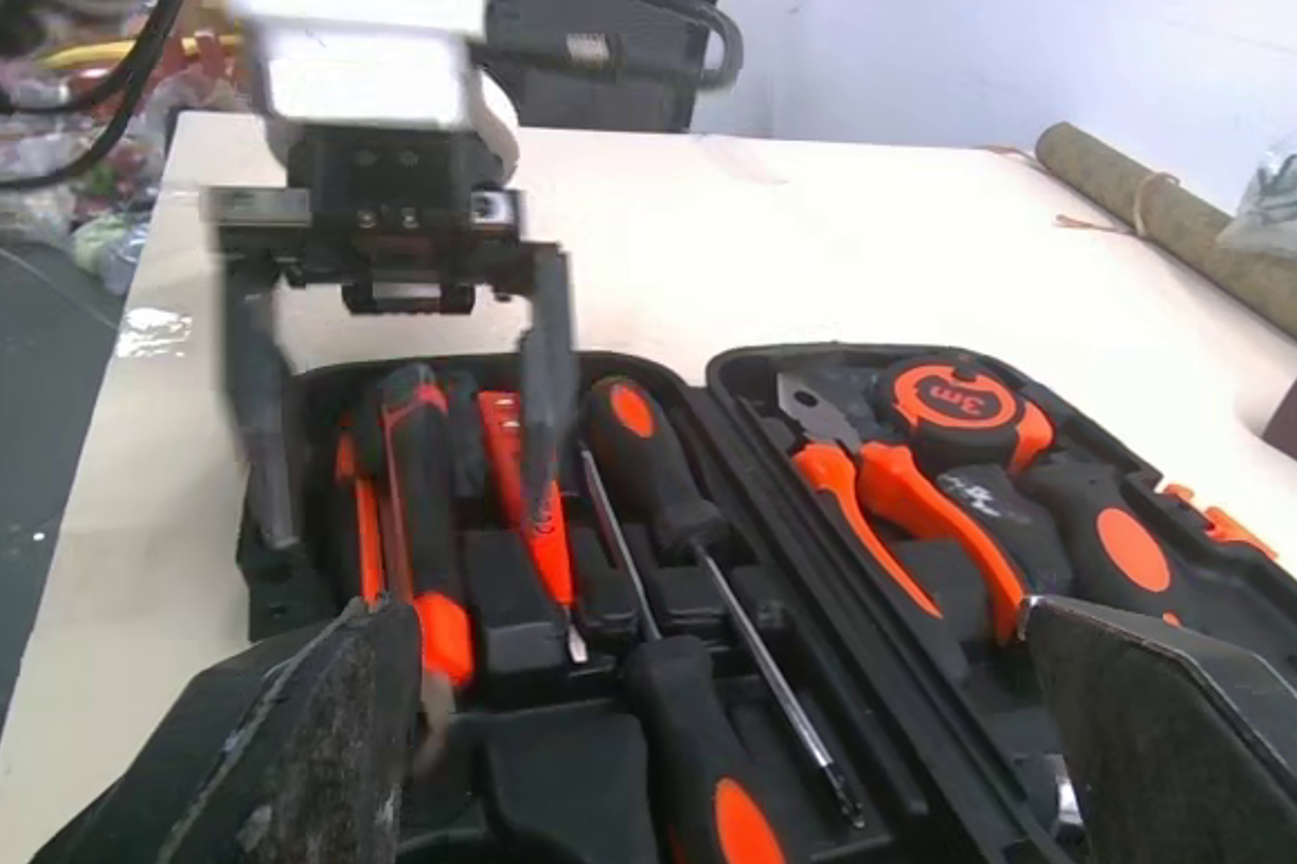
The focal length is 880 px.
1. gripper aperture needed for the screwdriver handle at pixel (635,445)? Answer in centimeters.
I'd estimate 2.6 centimeters.
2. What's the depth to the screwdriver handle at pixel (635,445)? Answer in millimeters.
It's 287 millimeters away.
